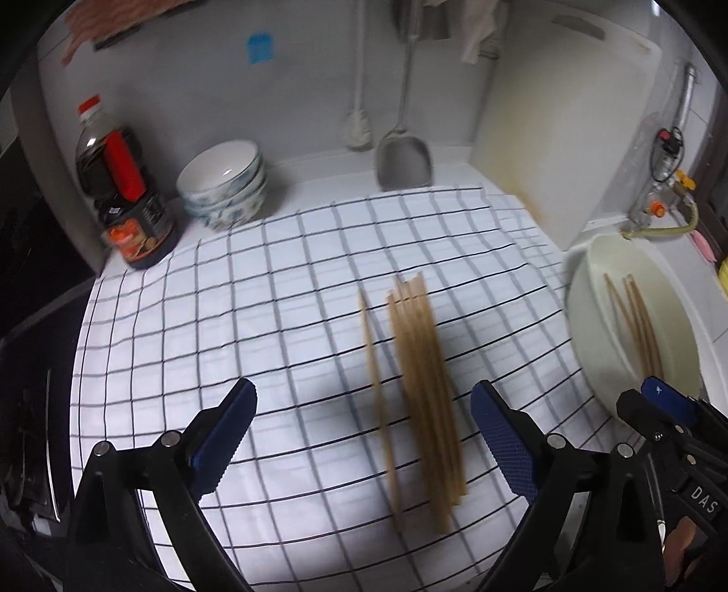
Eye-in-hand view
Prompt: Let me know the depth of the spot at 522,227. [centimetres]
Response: around 38.6 cm

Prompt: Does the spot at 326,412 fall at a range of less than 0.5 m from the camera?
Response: yes

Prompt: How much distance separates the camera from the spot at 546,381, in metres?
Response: around 0.247 m

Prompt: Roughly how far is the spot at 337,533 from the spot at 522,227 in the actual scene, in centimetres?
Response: around 46.7 cm

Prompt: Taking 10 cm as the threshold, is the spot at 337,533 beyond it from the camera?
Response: yes

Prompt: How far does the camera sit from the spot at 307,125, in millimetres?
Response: around 354 mm

